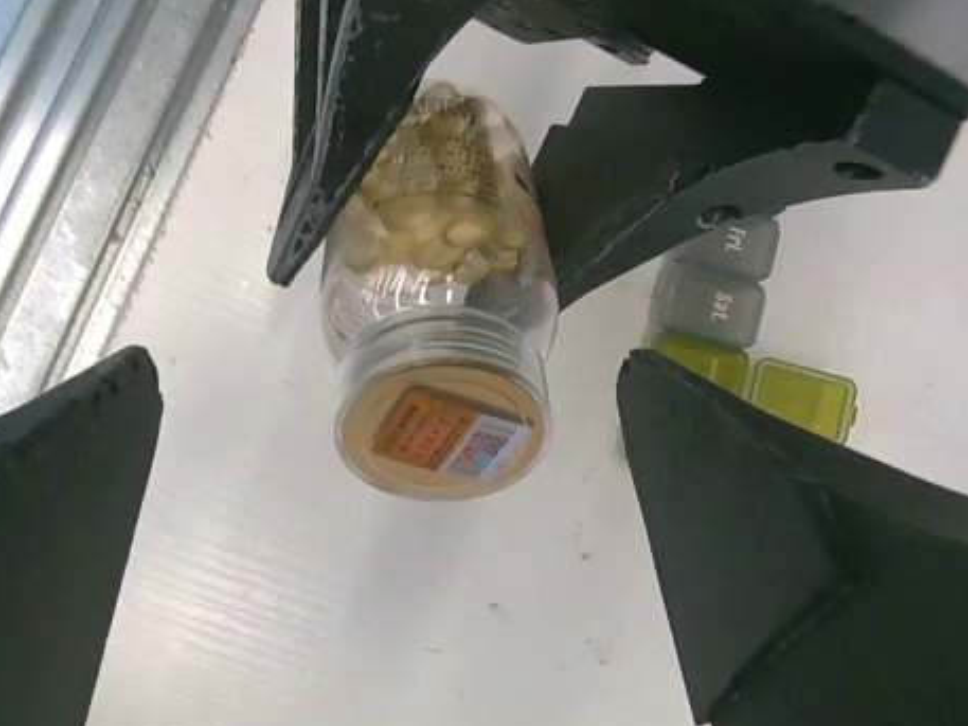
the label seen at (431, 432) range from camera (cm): 15.2
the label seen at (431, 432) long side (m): 0.026
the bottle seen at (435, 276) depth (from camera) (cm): 15.6
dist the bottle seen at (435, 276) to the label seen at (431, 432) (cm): 2.9
